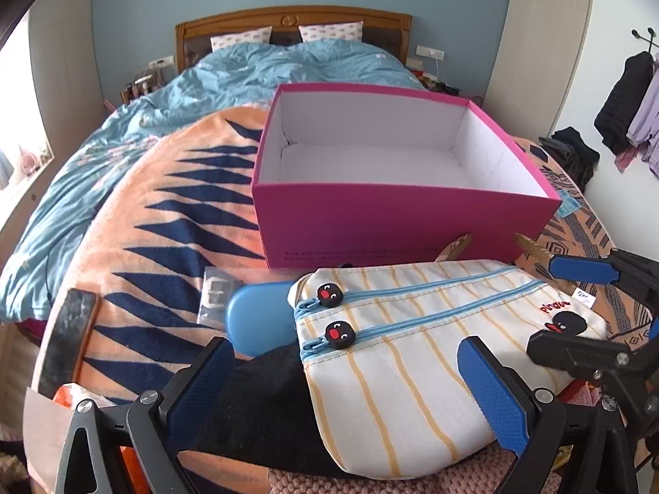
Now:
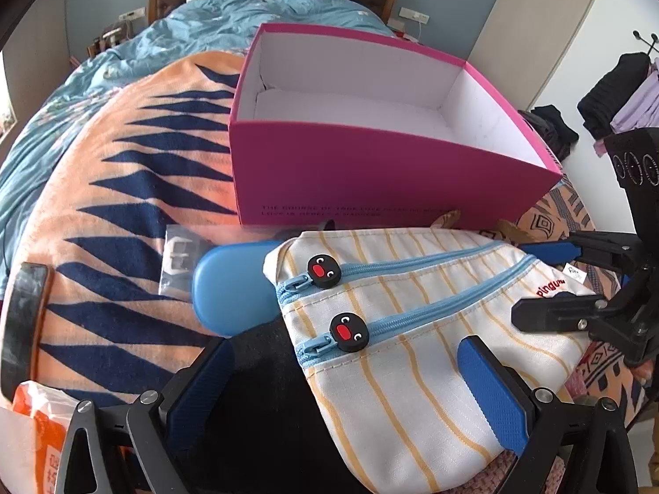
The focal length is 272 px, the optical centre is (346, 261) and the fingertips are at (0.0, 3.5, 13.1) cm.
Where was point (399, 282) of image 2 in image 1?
[395, 302]
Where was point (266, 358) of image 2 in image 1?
[279, 365]
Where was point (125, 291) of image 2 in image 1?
[167, 319]
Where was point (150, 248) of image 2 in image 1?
[191, 285]
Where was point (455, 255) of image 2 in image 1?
[458, 280]
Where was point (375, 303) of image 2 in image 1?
[368, 316]
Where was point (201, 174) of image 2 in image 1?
[234, 223]
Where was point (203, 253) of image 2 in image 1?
[235, 290]
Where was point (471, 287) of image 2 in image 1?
[470, 302]
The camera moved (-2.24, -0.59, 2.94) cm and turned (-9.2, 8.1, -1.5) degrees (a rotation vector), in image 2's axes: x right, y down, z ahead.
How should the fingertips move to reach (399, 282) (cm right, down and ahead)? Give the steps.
In image 1: (395, 302)
Lens distortion: small
Without the rotation = (395, 302) rotated by (9.2, -8.1, 1.5) degrees = (355, 258)
Disparity in x = 355 - 399 = -44 px
Pixels from centre = 355 - 346 = 9 px
Depth = (focal length · move right - pixels from centre · move ahead) / disparity = (272 · (-2.24) - 9 · 2.94) / (-44) = (-609.28 - 26.46) / (-44) = -635.74 / (-44) = 14.4 cm
Right of the camera = (x - centre x) · depth / focal length = (399 - 346) · 14.4 / 272 = 2.8 cm
Down from the camera = (y - centre y) · depth / focal length = (282 - 261) · 14.4 / 272 = 1.1 cm
From the fingertips = (right, down, depth) - fingertips = (2.8, 1.1, 14.4) - (0.0, 3.5, 13.1) = (2.8, -2.4, 1.3) cm
Between the fingers? no
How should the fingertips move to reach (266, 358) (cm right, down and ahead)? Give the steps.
In image 1: (279, 365)
Lens distortion: too large to triangulate
Estimated depth ≈ 12.5 cm
Right of the camera ≈ -4.0 cm
Down from the camera ≈ 4.8 cm
From the fingertips = (right, down, depth) - fingertips = (-4.0, 4.8, 12.5) - (0.0, 3.5, 13.1) = (-4.0, 1.3, -0.6) cm
Between the fingers? maybe
